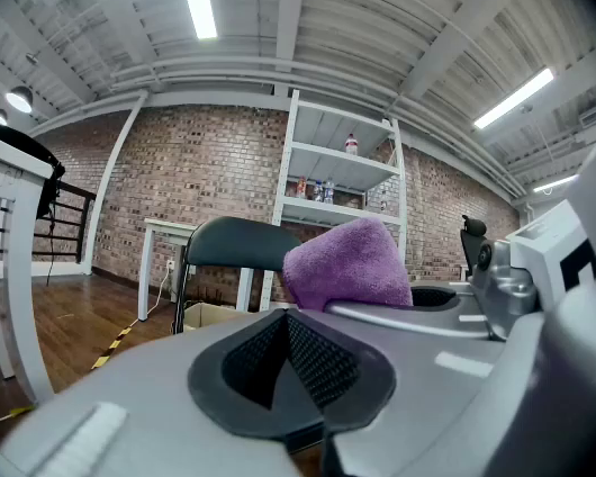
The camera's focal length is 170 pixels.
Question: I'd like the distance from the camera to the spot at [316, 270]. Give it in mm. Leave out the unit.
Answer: 126

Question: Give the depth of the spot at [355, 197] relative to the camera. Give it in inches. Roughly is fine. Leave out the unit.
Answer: 73

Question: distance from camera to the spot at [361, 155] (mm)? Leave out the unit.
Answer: 1823

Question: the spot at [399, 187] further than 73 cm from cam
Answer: Yes

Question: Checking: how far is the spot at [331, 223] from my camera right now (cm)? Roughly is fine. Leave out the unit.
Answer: 169

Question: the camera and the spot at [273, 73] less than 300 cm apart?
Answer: Yes

